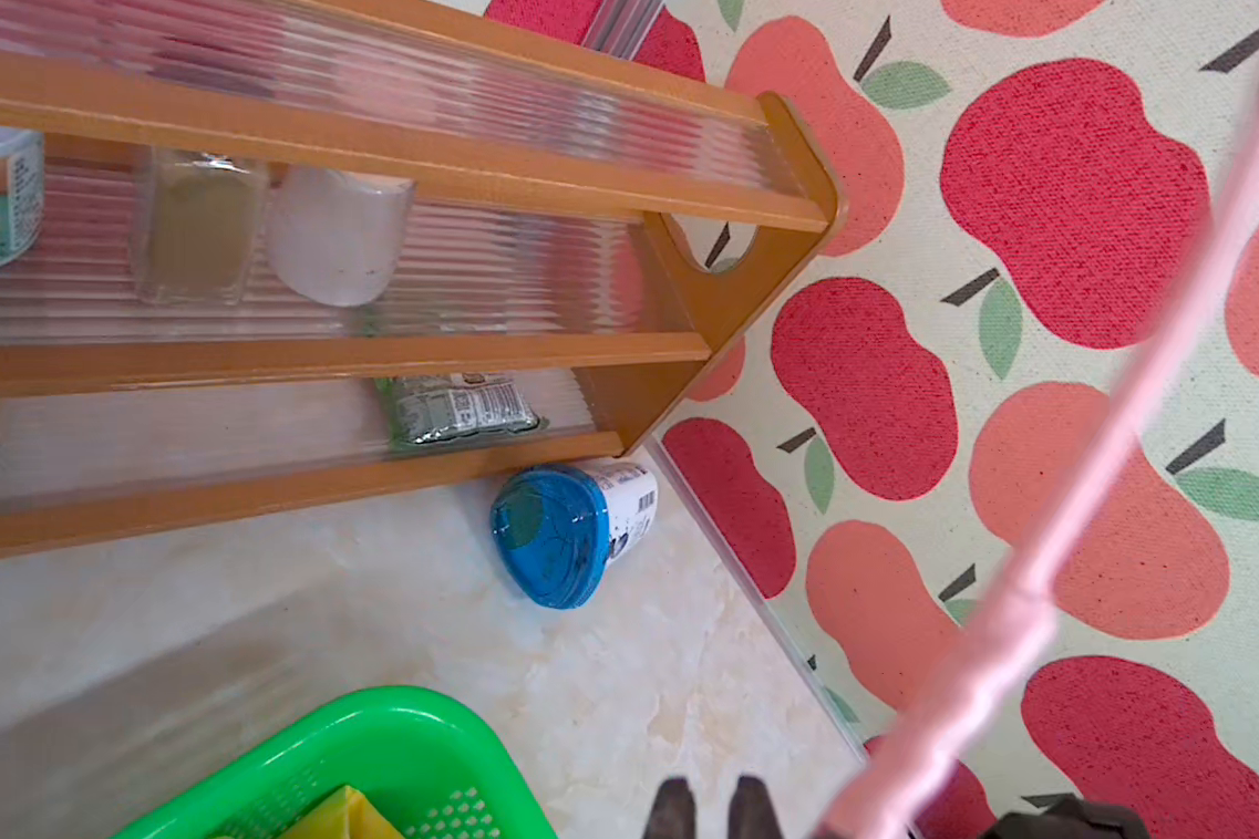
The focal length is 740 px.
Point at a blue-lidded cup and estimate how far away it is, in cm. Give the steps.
Position in the image: (568, 513)
Opposite edges: (515, 579), (615, 462)
Apparent size = √((615 − 515)² + (579 − 462)²) = 154 px
Real size ≈ 10.6 cm
Depth = focal length × real size ÷ apparent size = 740 × 10.6 ÷ 154 = 50.9 cm
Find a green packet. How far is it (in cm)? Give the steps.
Position in the image: (457, 407)
Opposite edges: (387, 414), (526, 403)
Apparent size = √((526 − 387)² + (414 − 403)²) = 139 px
Real size ≈ 9.9 cm
Depth = focal length × real size ÷ apparent size = 740 × 9.9 ÷ 139 = 52.7 cm
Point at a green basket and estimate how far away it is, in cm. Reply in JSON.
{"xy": [399, 744], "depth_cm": 37.3}
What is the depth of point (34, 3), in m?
0.23
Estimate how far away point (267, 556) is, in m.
0.46
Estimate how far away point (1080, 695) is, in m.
0.57
